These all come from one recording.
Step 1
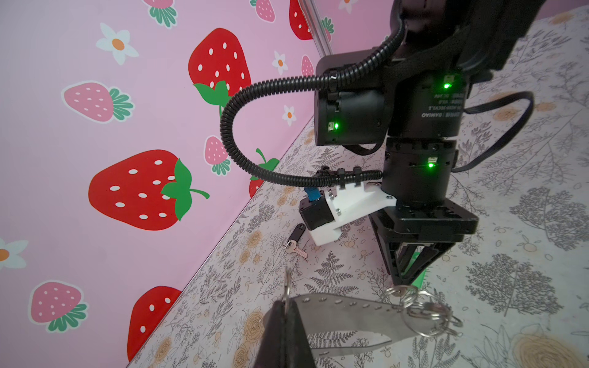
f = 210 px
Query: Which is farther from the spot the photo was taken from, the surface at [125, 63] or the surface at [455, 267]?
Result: The surface at [125, 63], I'd say.
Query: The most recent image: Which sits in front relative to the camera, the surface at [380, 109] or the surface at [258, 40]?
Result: The surface at [380, 109] is in front.
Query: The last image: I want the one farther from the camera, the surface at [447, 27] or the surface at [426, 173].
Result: The surface at [426, 173] is the farther one.
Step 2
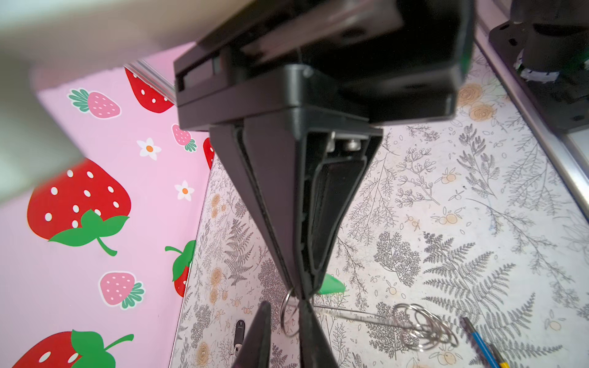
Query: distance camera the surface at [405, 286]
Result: Approximately 11.1 in.
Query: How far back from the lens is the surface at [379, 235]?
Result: Close to 12.8 in.
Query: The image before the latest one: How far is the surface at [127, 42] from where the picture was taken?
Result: It's 16.1 in away.
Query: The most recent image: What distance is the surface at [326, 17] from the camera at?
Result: Depth: 1.8 in.
